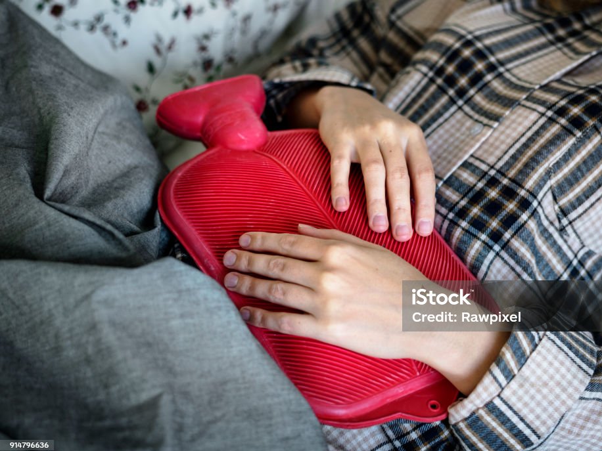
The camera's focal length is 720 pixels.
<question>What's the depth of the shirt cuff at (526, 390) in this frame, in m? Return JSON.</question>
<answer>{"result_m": 0.496}</answer>
